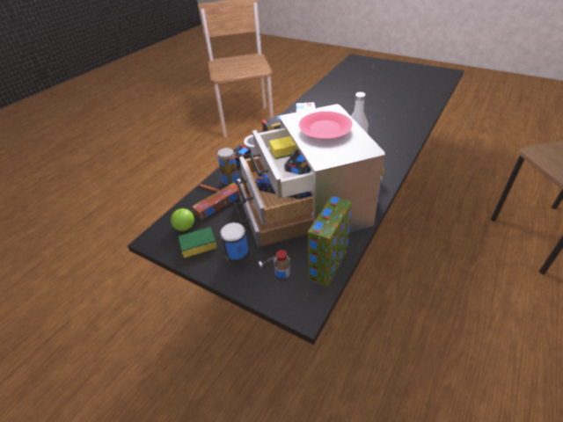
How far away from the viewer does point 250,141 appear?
1613 mm

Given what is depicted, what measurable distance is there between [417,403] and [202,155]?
206.2 cm

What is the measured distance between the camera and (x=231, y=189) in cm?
135.9

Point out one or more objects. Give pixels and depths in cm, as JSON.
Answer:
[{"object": "bottle", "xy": [282, 265], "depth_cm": 103.9}, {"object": "jar", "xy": [227, 166], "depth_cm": 136.4}, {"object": "box", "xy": [296, 164], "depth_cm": 112.6}]

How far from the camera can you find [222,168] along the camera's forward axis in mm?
1375

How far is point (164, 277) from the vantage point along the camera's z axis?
189.5cm

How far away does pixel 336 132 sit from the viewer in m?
1.134

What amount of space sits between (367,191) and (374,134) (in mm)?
630

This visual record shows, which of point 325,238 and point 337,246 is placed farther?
point 337,246

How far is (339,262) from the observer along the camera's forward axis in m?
1.109

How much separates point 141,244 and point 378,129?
1.124m

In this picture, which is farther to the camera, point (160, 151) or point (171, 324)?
point (160, 151)

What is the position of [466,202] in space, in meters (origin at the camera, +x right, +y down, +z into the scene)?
(1.095, -0.049, 2.182)

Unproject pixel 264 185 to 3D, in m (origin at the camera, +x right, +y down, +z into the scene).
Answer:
(-0.056, -0.082, 1.204)

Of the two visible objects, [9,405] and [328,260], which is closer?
[328,260]

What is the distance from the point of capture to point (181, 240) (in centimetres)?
118.2

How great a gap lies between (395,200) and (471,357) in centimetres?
99.1

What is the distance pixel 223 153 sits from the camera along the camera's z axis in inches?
53.21
